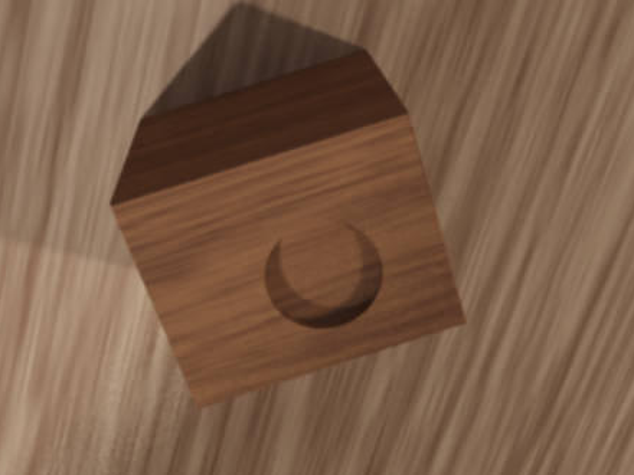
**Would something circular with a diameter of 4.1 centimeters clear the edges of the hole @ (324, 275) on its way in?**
No.

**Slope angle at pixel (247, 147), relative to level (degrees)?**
90 degrees.

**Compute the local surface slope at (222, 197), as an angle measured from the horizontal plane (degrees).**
0 degrees.

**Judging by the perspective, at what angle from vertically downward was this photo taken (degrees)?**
21 degrees.

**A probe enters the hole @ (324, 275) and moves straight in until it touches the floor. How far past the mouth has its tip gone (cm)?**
0.3 centimeters.

